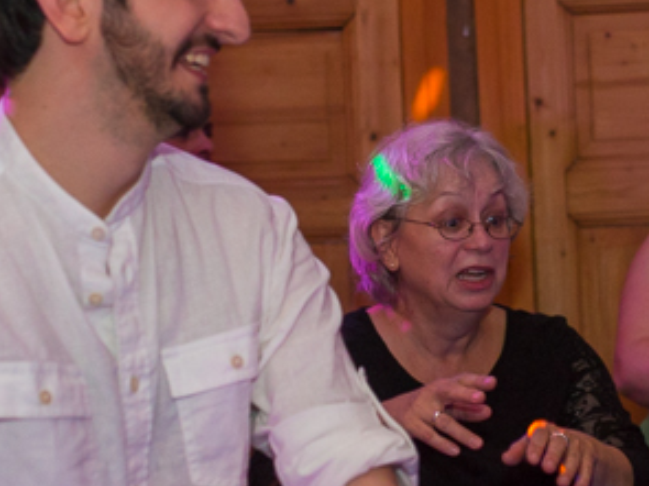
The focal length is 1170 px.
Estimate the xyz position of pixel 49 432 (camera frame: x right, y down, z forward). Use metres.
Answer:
(-0.30, 0.21, 1.29)

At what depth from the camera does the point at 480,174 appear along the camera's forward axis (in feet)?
7.61

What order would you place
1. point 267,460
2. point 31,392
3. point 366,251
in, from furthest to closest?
1. point 366,251
2. point 267,460
3. point 31,392

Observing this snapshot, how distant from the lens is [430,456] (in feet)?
6.88

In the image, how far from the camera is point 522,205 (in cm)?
241

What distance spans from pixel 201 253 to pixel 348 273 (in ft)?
6.52

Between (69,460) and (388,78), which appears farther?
(388,78)

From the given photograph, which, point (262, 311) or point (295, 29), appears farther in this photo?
point (295, 29)

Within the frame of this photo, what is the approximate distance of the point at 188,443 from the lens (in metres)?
1.40

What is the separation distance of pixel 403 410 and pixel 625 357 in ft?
2.53

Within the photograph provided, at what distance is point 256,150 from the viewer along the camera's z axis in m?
3.46

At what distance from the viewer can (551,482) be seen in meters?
2.10

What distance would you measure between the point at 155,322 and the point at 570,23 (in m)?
2.30

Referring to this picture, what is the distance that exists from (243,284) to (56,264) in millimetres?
232

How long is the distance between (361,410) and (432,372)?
0.91 metres

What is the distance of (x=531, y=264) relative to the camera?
337cm

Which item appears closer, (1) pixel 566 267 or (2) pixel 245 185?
(2) pixel 245 185

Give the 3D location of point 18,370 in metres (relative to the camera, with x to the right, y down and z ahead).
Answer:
(-0.33, 0.14, 1.28)

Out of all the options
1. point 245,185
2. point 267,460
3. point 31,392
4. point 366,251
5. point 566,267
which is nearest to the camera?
point 31,392

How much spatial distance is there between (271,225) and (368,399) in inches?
10.3

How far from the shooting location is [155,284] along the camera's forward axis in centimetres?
142

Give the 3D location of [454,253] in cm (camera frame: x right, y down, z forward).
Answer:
(25, 2, 226)

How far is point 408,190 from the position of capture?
234 centimetres
